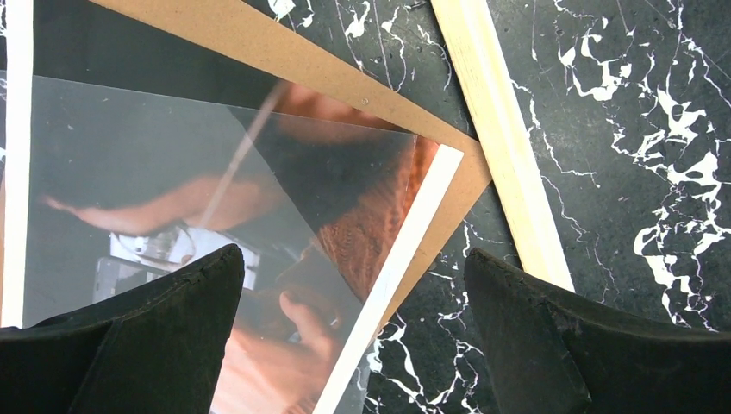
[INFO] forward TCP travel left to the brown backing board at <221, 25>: 5.7 inches
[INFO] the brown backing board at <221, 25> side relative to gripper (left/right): left
